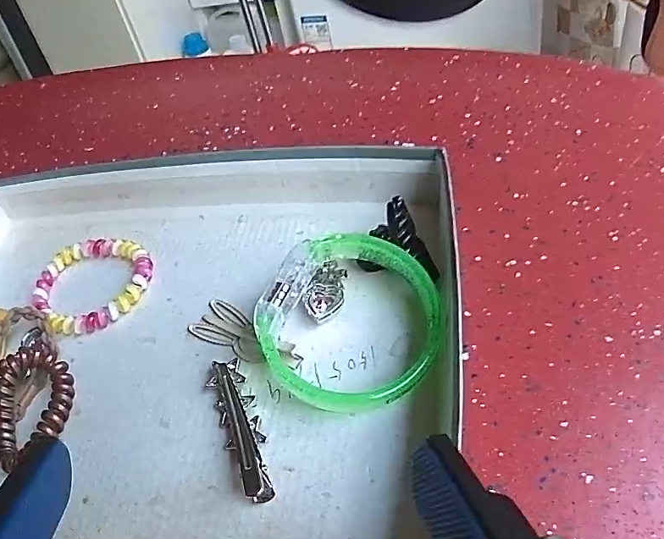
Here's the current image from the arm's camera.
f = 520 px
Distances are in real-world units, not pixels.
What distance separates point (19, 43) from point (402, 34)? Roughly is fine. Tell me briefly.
Best guess: 36 inches.

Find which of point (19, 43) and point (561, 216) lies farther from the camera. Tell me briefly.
Point (19, 43) is the farther one.

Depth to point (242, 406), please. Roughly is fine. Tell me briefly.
Its depth is about 8 inches.

